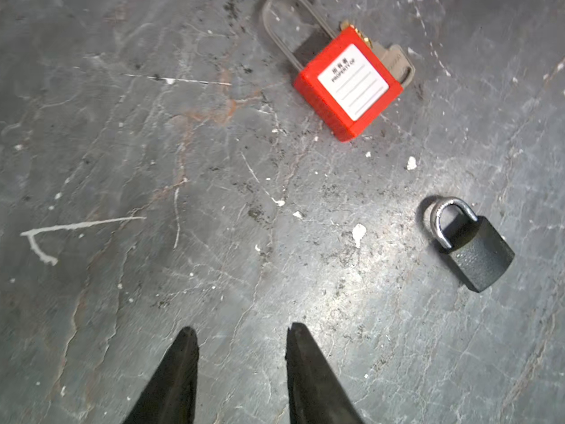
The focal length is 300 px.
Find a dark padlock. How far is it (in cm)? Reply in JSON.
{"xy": [476, 249], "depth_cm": 17.2}
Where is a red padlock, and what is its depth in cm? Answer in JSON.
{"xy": [345, 84], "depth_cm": 16.2}
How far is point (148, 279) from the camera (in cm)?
17.4
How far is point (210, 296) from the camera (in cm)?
17.5
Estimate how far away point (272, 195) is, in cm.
17.9
